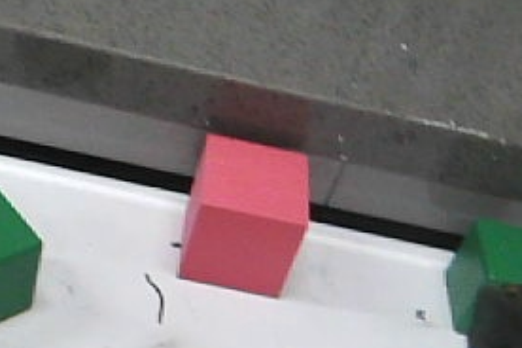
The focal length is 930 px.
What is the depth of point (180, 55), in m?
0.53
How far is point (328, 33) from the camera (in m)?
0.58
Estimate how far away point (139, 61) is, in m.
0.52
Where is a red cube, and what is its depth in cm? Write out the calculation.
Pixel: (248, 207)
Edge pixels: (232, 288), (262, 145)
Apparent size = √((262 − 232)² + (288 − 145)²) = 146 px
Actual size ≈ 8.1 cm
Distance from the camera = focal length × actual size ÷ apparent size = 930 × 8.1 ÷ 146 = 51.6 cm
